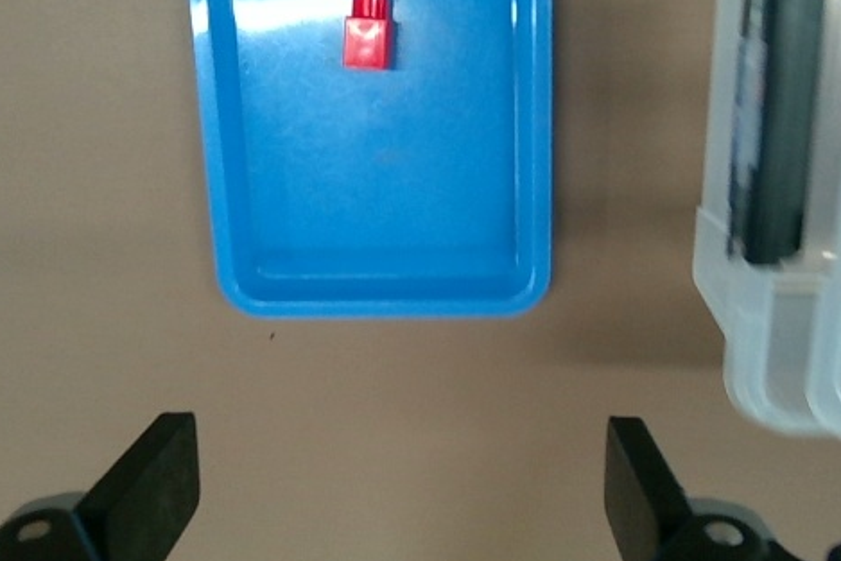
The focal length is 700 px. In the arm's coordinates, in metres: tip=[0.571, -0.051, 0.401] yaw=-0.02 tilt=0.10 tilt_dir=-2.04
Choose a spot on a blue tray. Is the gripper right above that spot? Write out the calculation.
Blue tray: pixel (373, 190)
Where the gripper would land: (453, 184)
Gap right in the image ~ -0.064 m
Gap up in the image ~ -0.004 m
Image right, in the arm's axes = (cos(yaw), sin(yaw)) = (cos(-0.02), sin(-0.02)) = (1.000, -0.020)
Image up, in the arm's axes = (-sin(yaw), cos(yaw)) = (0.020, 1.000)
Move = gap right * image right + gap up * image up = -0.064 * (1.000, -0.020) + (-0.004) * (0.020, 1.000) = (-0.064, -0.003) m
Target = tip + move = (0.571, -0.051) + (-0.064, -0.003) = (0.507, -0.054) m
Distance to move = sqrt((-0.064)**2 + (-0.003)**2) = 0.064 m
Lined up (within 0.02 m)? 0.064 >= 0.02, so no
